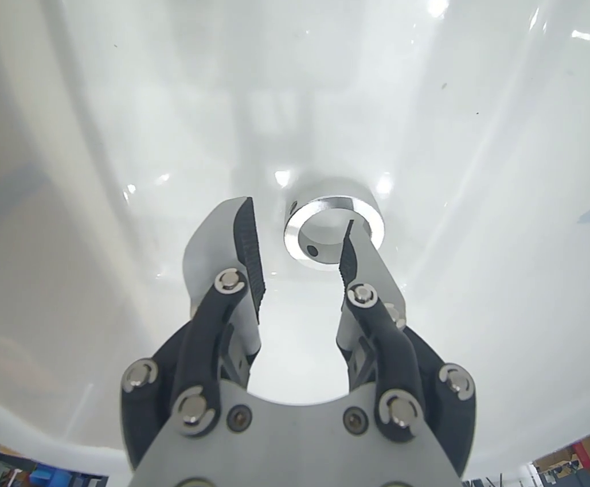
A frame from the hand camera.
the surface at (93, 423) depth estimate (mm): 122
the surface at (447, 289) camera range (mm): 188
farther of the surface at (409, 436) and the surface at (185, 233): surface at (185, 233)
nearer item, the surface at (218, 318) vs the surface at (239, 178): surface at (218, 318)
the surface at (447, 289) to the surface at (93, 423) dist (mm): 213
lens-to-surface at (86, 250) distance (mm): 150
